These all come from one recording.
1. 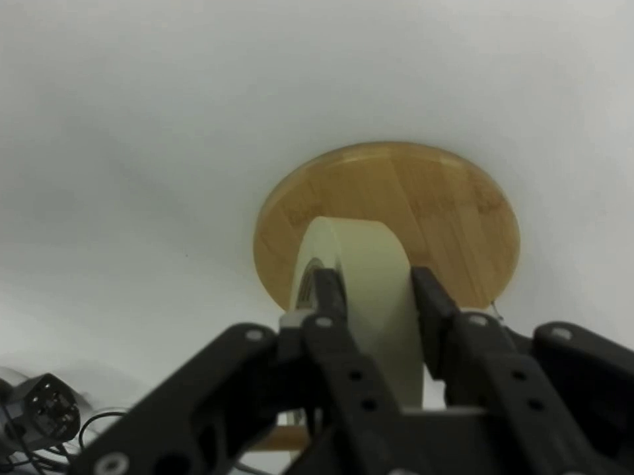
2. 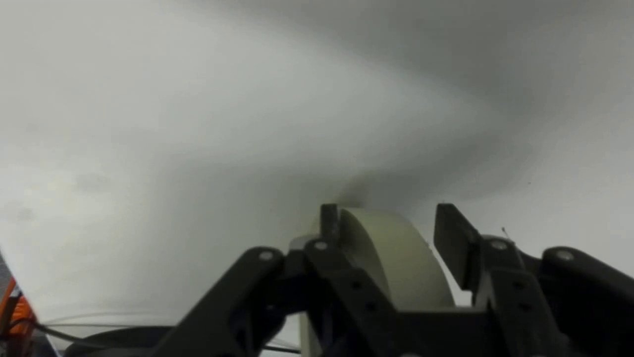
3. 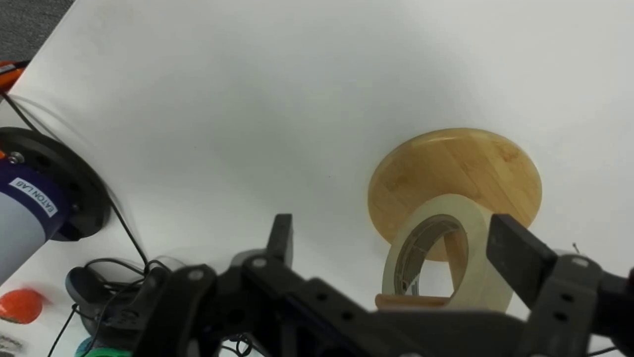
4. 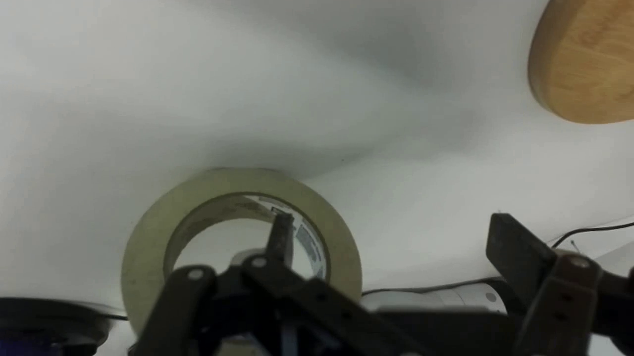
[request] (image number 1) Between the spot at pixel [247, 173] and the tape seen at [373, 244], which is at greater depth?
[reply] The spot at pixel [247, 173].
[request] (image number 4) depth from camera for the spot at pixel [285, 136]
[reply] 0.203 metres.
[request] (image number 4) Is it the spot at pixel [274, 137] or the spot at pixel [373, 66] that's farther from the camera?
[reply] The spot at pixel [274, 137].
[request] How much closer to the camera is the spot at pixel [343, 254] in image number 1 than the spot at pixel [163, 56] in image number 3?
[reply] 0.151 metres.
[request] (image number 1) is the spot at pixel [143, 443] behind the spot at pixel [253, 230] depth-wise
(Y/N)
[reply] N.
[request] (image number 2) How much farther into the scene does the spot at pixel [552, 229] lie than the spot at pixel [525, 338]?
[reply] 0.175 metres.
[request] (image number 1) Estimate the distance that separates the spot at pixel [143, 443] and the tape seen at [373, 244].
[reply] 0.116 metres.
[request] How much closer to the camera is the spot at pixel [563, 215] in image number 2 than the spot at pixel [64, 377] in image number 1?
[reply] 0.218 metres.
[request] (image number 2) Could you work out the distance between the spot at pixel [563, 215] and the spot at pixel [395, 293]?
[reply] 0.159 metres.
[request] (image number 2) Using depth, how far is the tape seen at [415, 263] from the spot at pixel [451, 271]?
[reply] 0.015 metres.
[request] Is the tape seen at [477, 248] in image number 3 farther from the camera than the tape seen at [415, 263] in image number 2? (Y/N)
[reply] Y.
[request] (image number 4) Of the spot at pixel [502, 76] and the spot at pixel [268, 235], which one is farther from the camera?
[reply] The spot at pixel [268, 235].
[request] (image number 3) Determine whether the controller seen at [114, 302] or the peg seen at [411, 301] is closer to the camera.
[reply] The peg.
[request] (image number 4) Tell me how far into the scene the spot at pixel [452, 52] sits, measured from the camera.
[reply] 0.179 metres.
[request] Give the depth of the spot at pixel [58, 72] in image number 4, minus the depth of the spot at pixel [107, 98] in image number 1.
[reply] -0.109 metres.
